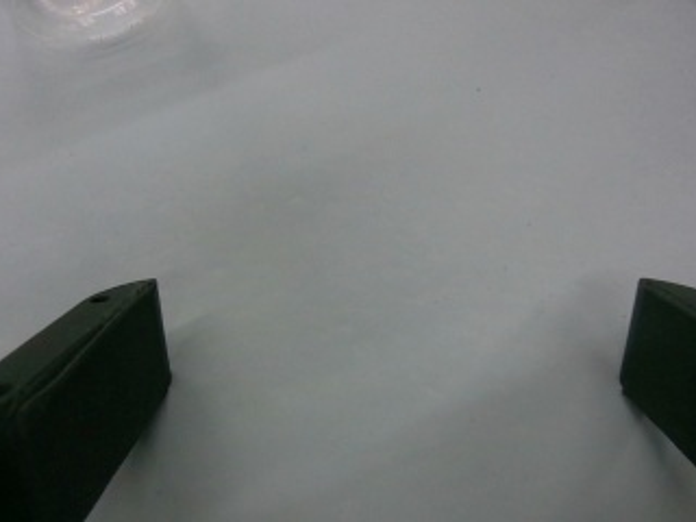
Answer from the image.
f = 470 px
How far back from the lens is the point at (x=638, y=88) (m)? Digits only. 0.137
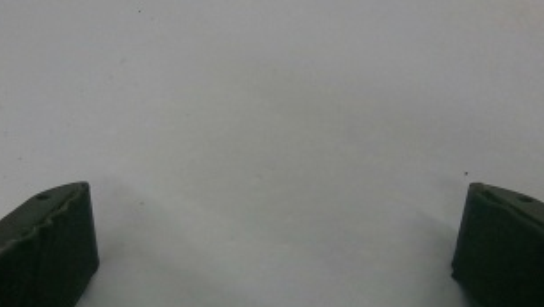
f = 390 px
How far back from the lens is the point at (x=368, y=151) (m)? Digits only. 0.125
